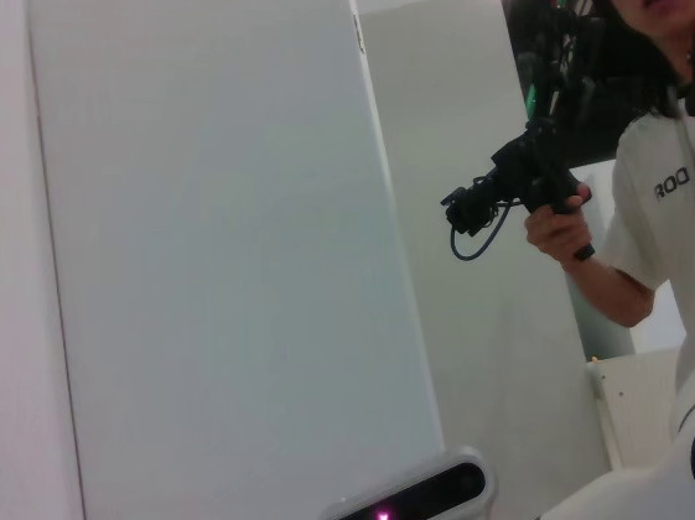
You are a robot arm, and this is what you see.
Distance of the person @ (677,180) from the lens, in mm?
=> 1059 millimetres.
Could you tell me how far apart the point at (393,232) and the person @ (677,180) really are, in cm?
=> 50.1 centimetres.
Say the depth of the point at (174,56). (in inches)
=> 33.6 inches.
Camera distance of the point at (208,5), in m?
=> 0.862 metres.
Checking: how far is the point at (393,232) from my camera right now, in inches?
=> 30.9 inches.
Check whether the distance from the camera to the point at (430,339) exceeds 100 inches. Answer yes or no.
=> No.
